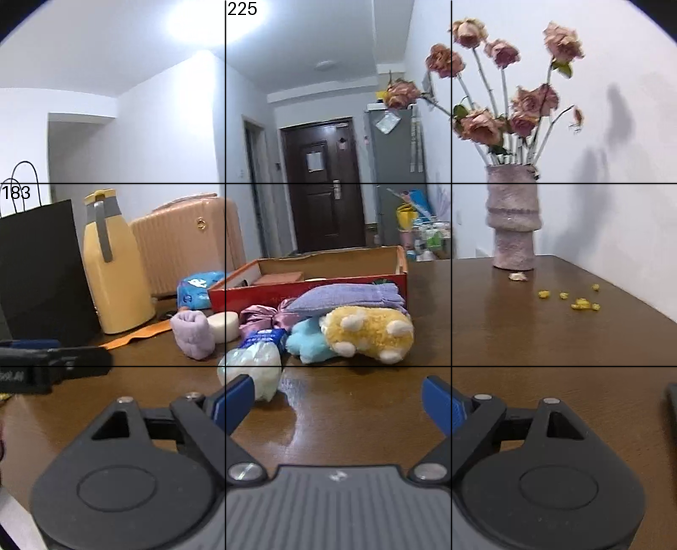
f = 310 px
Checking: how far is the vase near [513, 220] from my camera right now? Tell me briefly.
That's 580 mm.
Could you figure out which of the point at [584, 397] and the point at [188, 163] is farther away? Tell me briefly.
I think the point at [188, 163].
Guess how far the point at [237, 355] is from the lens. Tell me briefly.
Its depth is about 311 mm.
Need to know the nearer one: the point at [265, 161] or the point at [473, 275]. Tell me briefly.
The closer one is the point at [473, 275].
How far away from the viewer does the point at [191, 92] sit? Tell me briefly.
Close to 2353 mm.
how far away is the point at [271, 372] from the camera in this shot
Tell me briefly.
Estimated at 298 mm.
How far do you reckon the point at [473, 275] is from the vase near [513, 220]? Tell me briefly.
151 mm or so.
